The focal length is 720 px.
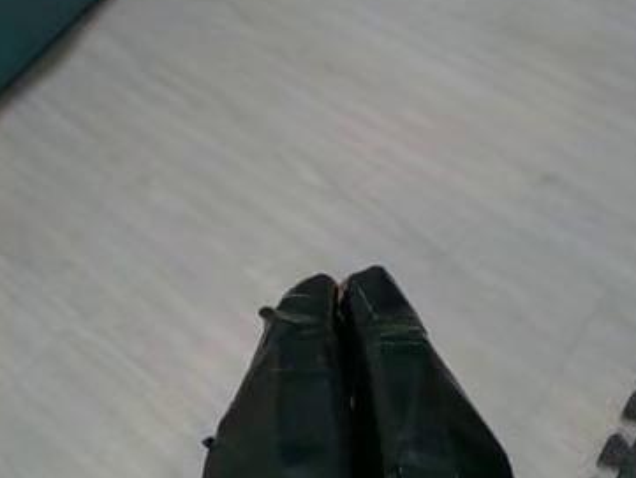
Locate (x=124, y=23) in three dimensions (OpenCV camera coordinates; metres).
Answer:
(-0.248, -0.275, 0.891)

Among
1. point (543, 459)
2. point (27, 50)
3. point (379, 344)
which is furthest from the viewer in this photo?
point (27, 50)

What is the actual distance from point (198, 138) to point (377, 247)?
9.72 inches

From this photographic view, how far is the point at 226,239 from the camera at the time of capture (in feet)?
2.55

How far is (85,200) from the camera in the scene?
2.630 feet

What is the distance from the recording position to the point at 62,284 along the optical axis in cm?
76.1

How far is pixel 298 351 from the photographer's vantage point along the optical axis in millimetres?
85

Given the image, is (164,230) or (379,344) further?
(164,230)

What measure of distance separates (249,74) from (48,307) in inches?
14.11

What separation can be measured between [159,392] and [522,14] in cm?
61.8

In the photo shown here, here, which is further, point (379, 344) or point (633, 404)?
point (633, 404)

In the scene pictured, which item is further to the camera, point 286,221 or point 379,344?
point 286,221

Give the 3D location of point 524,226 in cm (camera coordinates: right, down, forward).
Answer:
(21.9, -1.3, 77.7)

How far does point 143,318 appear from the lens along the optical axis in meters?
0.74

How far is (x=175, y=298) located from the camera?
29.55 inches

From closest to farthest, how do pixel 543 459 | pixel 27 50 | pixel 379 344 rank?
pixel 379 344 → pixel 543 459 → pixel 27 50

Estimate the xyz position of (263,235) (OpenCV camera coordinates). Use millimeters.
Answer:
(-60, -4, 779)

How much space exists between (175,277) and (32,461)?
229 mm

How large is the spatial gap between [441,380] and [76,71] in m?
0.88

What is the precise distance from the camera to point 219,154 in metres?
0.82

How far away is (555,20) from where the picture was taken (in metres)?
0.89

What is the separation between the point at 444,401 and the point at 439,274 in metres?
0.69

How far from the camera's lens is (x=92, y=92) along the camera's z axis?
0.86 m
